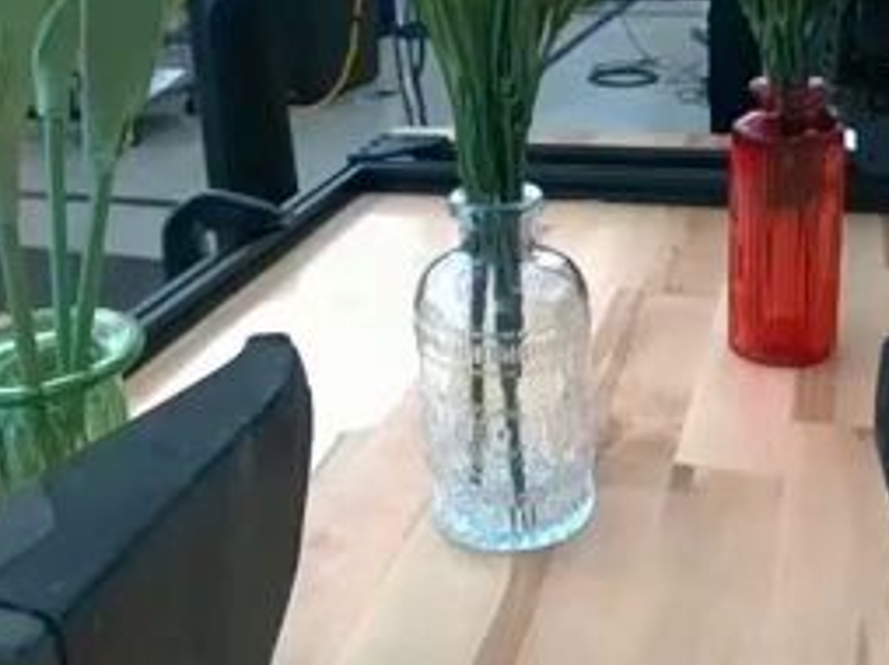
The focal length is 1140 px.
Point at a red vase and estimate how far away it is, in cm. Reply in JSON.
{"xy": [785, 159], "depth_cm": 46.0}
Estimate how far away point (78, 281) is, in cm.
27.3
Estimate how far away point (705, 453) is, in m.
0.468
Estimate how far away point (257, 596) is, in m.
0.090
